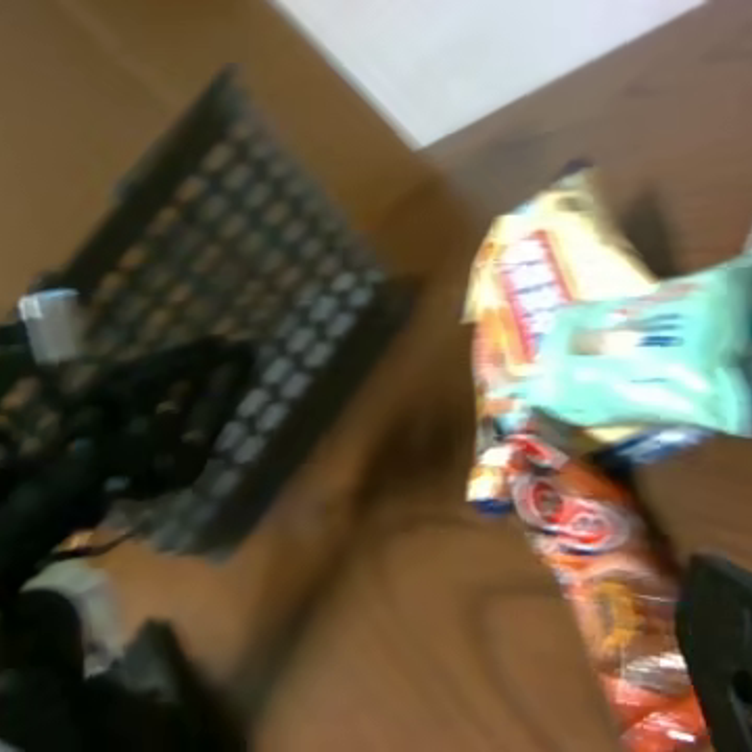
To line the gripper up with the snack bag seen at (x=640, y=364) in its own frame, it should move 130 mm to the right and 41 mm down.
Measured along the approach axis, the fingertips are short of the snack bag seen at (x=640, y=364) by 183 mm.
